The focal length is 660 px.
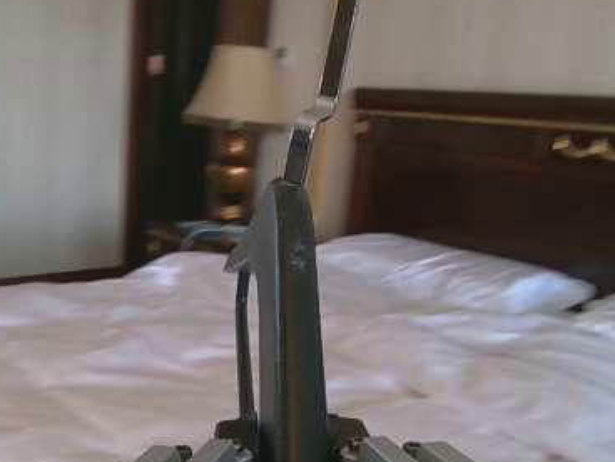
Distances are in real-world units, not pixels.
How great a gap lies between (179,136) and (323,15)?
1.439 meters

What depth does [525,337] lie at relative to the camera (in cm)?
133.9

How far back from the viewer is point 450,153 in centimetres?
233.7

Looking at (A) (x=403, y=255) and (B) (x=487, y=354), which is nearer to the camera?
(B) (x=487, y=354)

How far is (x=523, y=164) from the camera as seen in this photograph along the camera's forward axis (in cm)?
216.2

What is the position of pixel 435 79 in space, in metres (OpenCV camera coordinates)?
(0.447, -0.531, 2.423)

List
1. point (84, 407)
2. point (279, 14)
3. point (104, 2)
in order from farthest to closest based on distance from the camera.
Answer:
point (104, 2) > point (279, 14) > point (84, 407)

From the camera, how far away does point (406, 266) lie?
2.040 meters

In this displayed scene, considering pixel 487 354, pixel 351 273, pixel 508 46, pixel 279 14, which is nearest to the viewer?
pixel 487 354

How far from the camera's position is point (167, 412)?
97.7cm

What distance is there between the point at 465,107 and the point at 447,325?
111.2 centimetres

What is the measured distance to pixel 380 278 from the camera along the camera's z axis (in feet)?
6.721

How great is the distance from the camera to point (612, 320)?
62.58 inches

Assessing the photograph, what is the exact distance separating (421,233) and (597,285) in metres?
0.628

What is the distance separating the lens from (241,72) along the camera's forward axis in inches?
105.57

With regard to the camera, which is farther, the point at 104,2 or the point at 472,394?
the point at 104,2

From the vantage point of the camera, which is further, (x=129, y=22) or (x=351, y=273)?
(x=129, y=22)

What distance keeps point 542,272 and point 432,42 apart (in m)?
0.922

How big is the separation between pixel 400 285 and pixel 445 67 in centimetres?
85.6

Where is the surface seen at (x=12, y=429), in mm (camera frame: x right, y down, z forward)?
(-407, 273, 859)

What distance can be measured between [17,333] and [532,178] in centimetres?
160.2

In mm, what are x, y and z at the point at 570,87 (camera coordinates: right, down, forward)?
(793, -429, 2102)

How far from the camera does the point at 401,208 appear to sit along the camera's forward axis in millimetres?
2487
